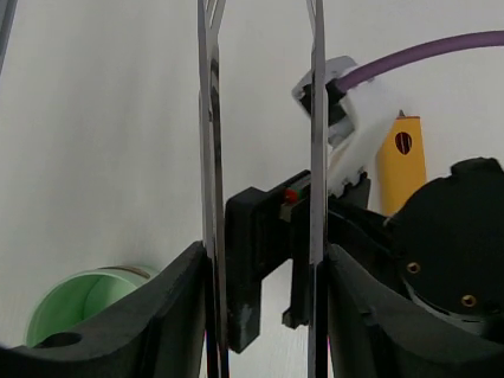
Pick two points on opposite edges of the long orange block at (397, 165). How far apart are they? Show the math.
Real size ≈ 5.3 cm
Endpoints: (378, 165), (424, 165)
Size in the image = 424 - 378 = 46 px
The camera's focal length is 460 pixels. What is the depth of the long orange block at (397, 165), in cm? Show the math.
Depth = focal length * real size / size in the image = 460 * 5.3 / 46 = 53.0 cm
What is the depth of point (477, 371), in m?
0.044
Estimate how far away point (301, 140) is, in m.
0.546
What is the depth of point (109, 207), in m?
0.516
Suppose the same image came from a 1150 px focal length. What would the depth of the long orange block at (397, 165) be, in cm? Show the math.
Depth = focal length * real size / size in the image = 1150 * 5.3 / 46 = 132.5 cm
